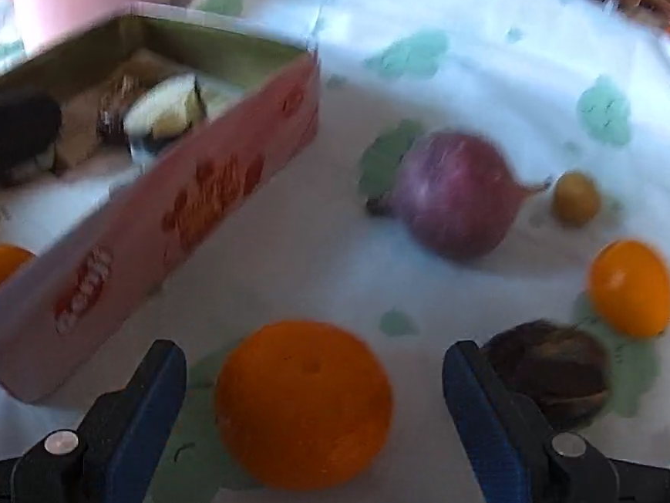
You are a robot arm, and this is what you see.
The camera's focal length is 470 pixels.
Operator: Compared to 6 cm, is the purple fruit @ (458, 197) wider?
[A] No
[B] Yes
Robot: [A] No
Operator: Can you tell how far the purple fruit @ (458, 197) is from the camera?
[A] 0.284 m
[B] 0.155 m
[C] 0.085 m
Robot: [B] 0.155 m
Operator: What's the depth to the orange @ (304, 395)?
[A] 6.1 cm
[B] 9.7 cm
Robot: [B] 9.7 cm
